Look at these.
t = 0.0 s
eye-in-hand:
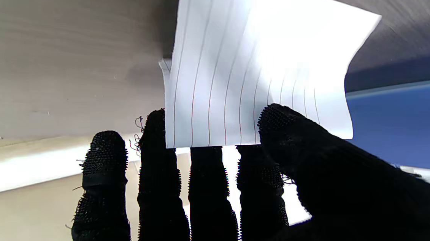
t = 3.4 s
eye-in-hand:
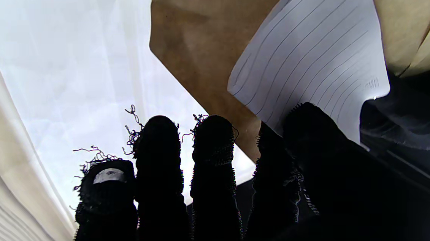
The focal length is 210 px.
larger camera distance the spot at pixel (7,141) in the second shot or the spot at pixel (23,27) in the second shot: The spot at pixel (7,141) in the second shot
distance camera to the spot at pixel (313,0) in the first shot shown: 86 mm
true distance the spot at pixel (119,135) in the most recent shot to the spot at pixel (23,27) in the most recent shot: 270 mm
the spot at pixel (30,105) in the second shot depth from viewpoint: 376 mm
